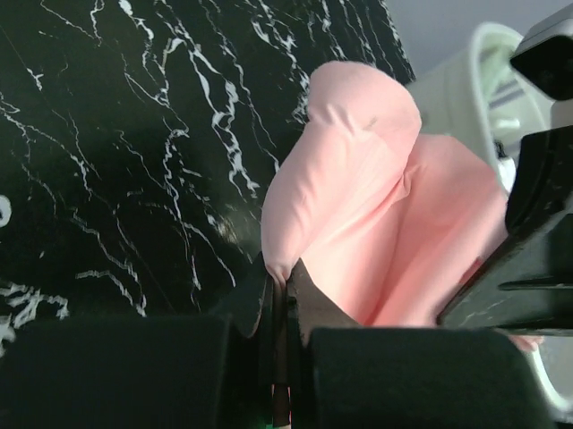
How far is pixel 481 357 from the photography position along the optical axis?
0.105 ft

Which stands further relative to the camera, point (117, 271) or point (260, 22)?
point (260, 22)

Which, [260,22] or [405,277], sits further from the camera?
[260,22]

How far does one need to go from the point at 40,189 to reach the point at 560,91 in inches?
12.99

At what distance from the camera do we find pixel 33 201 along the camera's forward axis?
234 mm

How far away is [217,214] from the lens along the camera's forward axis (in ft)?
1.04

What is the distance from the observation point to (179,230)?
0.961 feet

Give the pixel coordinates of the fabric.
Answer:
(359,206)

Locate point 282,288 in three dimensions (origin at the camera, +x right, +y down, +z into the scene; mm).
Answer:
(-2, 23, 116)

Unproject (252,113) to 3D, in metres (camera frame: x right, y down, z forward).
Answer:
(-0.036, -0.107, 0.357)

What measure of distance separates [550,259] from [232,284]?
23.5 cm

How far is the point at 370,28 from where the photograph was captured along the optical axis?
0.51 meters

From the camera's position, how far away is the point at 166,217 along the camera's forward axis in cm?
28.8

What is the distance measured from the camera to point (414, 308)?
17.6 cm

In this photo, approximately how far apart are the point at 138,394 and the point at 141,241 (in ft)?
0.85

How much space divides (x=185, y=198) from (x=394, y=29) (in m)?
0.46

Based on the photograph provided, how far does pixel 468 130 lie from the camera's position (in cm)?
32.0
